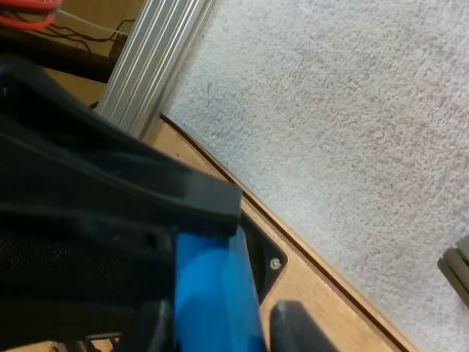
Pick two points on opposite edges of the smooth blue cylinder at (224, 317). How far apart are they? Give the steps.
True span ≈ 1.6 cm
Edges: (174, 323), (258, 314)
Apparent span = √((258 - 174)² + (323 - 314)²) = 84 px
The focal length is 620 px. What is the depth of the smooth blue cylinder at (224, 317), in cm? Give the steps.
Depth = focal length · true span / apparent span = 620 · 1.6 / 84 = 11.8 cm
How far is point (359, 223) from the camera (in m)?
0.420
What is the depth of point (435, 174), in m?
0.385
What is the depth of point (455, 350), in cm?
36.3
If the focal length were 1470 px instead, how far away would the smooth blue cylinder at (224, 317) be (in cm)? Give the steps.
Depth = focal length · true span / apparent span = 1470 · 1.6 / 84 = 28.0 cm
